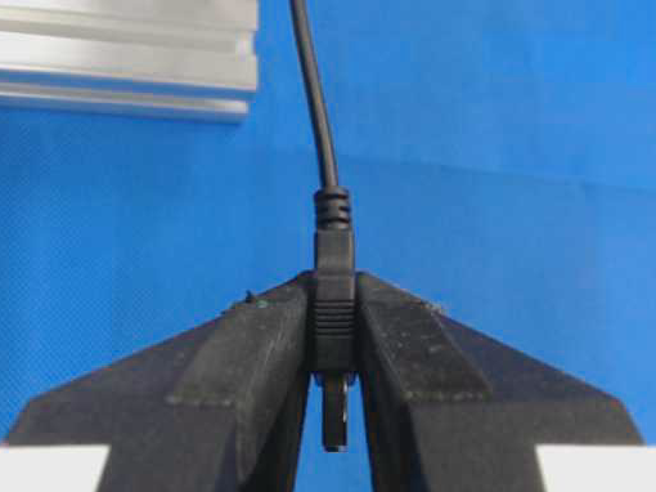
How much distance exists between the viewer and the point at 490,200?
0.284 metres

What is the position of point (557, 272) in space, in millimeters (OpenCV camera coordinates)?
(80, 9, 284)

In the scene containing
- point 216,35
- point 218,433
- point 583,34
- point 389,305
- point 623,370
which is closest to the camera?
point 218,433

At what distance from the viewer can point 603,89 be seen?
307mm

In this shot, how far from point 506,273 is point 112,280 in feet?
0.426

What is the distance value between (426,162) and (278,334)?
7.19 inches

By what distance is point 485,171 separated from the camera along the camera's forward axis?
286 mm

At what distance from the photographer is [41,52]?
228 mm

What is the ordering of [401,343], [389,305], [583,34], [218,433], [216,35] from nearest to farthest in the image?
1. [218,433]
2. [401,343]
3. [389,305]
4. [216,35]
5. [583,34]

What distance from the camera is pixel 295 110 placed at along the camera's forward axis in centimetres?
27.3

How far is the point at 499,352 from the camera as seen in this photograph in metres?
0.097

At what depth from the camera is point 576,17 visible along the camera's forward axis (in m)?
0.312

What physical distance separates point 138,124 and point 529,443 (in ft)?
0.686

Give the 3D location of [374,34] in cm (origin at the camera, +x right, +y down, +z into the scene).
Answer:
(1.6, -7.4, 28.8)

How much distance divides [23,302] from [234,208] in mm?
69

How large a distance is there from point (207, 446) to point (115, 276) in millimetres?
182

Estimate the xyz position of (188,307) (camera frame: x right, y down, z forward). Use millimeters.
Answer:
(-42, 19, 248)

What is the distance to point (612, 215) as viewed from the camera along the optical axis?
0.969 ft

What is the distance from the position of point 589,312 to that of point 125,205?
0.160 m

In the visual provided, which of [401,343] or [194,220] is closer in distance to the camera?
[401,343]

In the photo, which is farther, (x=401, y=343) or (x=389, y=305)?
(x=389, y=305)

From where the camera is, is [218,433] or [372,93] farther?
[372,93]

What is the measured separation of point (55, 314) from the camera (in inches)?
9.34
